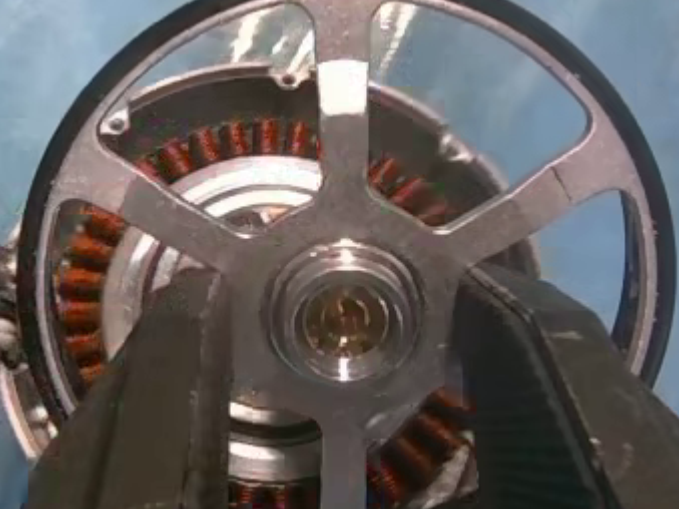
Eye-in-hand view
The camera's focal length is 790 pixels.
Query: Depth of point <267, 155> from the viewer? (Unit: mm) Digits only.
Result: 123
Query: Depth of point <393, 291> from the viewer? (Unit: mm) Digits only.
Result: 98
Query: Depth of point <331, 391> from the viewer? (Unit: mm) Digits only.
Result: 101
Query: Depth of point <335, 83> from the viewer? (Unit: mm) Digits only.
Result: 97
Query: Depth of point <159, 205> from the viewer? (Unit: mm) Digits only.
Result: 101
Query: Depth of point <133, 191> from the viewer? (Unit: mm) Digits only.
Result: 102
